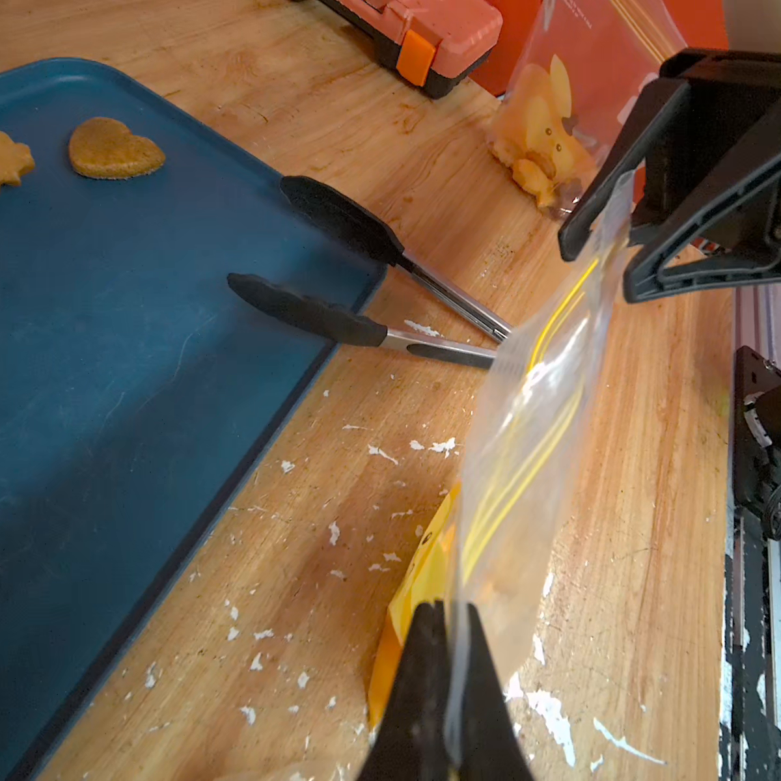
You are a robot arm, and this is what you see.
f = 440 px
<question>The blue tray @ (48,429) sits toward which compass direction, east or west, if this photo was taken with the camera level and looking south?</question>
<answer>east</answer>
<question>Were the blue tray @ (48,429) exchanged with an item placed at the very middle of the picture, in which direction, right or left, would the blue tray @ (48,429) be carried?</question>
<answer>right</answer>
